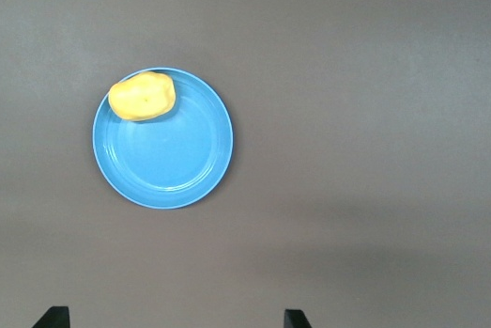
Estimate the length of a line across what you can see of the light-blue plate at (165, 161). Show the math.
Physical size: about 19.9 cm
Edge pixels: (93, 138), (232, 138)
Size in the image = 232 - 93 = 139 px
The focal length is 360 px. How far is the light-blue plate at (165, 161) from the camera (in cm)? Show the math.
Depth = focal length * physical size / size in the image = 360 * 19.9 / 139 = 51.5 cm
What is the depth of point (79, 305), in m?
0.587
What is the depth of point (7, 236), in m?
0.572
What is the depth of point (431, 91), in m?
0.508
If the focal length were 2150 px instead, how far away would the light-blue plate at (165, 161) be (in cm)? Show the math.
Depth = focal length * physical size / size in the image = 2150 * 19.9 / 139 = 307.8 cm
